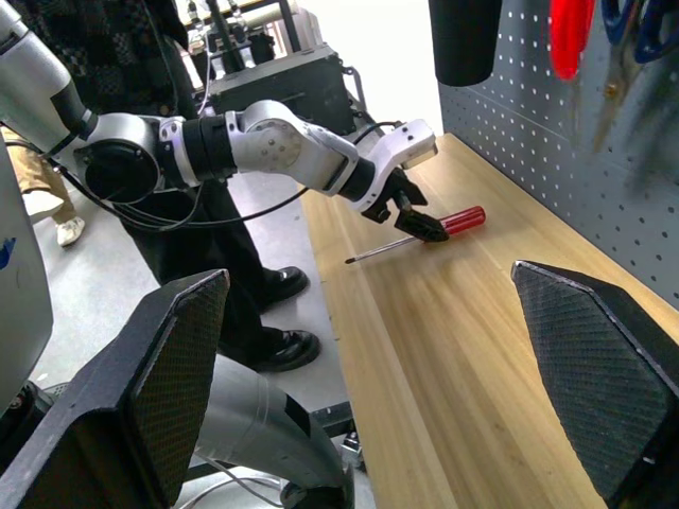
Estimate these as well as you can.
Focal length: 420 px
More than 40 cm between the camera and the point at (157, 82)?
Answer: yes
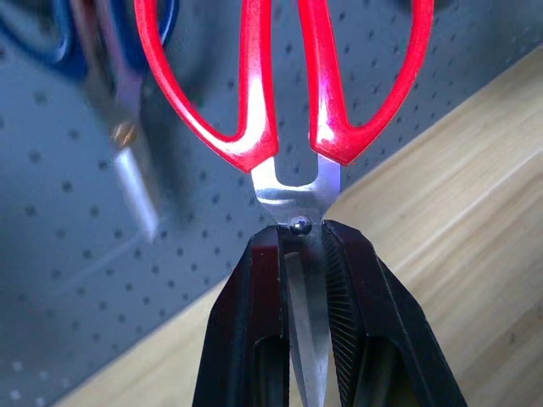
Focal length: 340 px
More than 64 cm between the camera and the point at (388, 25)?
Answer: no
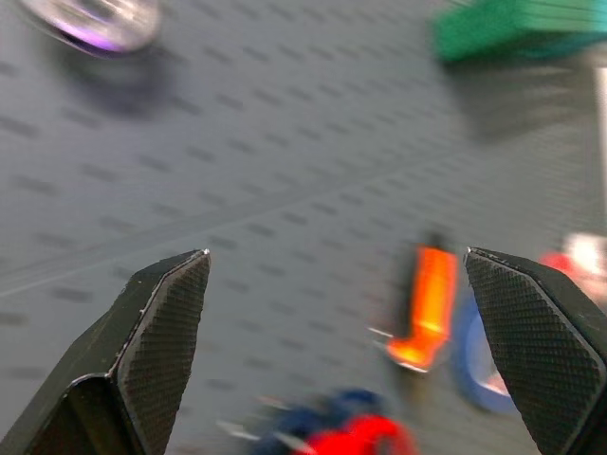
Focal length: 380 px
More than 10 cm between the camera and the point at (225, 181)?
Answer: yes
